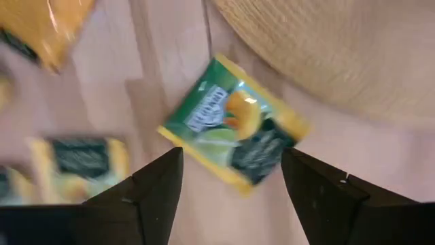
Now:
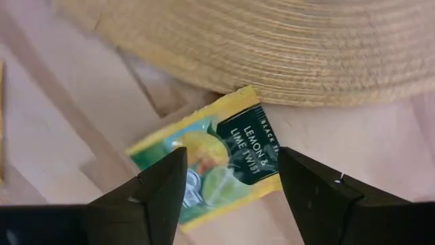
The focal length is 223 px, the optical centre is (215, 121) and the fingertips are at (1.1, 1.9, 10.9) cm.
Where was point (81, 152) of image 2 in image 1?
[134, 68]
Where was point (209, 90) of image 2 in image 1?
[260, 57]
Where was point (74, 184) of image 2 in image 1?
[113, 96]
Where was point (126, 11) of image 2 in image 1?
out of view
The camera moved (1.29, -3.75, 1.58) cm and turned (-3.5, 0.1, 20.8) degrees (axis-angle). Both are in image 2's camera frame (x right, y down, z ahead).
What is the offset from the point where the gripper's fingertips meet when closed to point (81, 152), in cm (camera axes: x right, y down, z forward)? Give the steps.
Match in image 1: (134, 68)
Lens distortion: small
Without the rotation = (134, 68) rotated by (3.5, -0.1, -20.8) degrees = (116, 87)
Disparity in y = 87 − 152 = -65 px
Pixels from centre = 87 − 121 = -34 px
Depth = (focal length × move down − pixels from centre × move ahead) / disparity = (223 × (-3.75) − (-34) × 1.58) / (-65) = (-836.25 − (-53.72)) / (-65) = -782.53 / (-65) = 12.0 cm
Right of the camera = (x − centre x) × depth / focal length = (81 − 215) × 12.0 / 223 = -7.2 cm
Down from the camera = (y − centre y) × depth / focal length = (152 − 121) × 12.0 / 223 = 1.7 cm
From the fingertips = (right, down, depth) − fingertips = (-7.2, 1.7, 12.0) − (1.1, 1.9, 10.9) = (-8.3, -0.2, 1.1) cm
Is that point where the fingertips would close? no
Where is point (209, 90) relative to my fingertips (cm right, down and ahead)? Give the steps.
Match in image 1: (260, 57)
Lens distortion: small
Without the rotation = (260, 57) rotated by (3.5, -0.1, -20.8) degrees = (232, 30)
Disparity in y = 30 − 90 = -60 px
Pixels from centre = 30 − 121 = -91 px
Depth = (focal length × move down − pixels from centre × move ahead) / disparity = (223 × (-3.75) − (-91) × 1.58) / (-60) = (-836.25 − (-143.78)) / (-60) = -692.47 / (-60) = 11.5 cm
Right of the camera = (x − centre x) × depth / focal length = (209 − 215) × 11.5 / 223 = -0.3 cm
Down from the camera = (y − centre y) × depth / focal length = (90 − 121) × 11.5 / 223 = -1.6 cm
From the fingertips = (right, down, depth) − fingertips = (-0.3, -1.6, 11.5) − (1.1, 1.9, 10.9) = (-1.4, -3.5, 0.6) cm
Is that point where the fingertips would close? no
